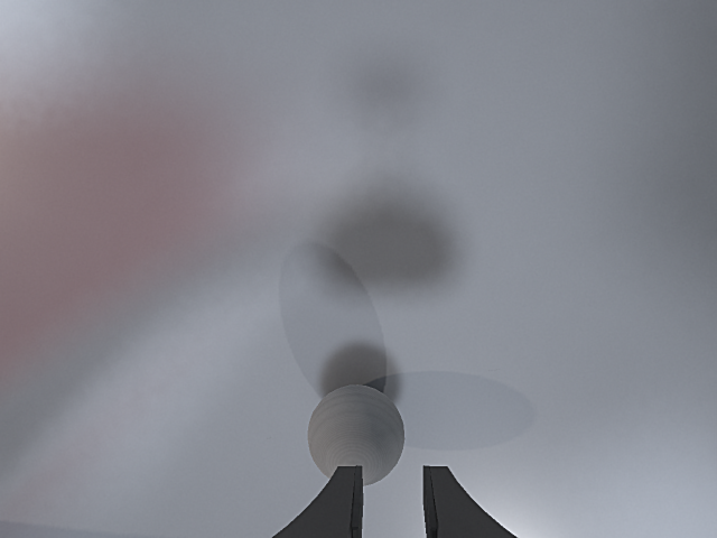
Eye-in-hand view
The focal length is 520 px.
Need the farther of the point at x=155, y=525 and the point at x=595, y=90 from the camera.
The point at x=155, y=525
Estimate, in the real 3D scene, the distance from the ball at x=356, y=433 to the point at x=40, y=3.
Around 20.7 cm
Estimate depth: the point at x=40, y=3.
Around 20.0 cm
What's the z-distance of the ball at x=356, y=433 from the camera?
Around 21.0 cm
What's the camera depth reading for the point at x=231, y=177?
Around 21.8 cm
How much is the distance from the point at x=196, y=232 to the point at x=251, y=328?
Around 5.0 cm
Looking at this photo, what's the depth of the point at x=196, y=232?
Around 22.6 cm
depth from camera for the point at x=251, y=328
Around 24.0 cm
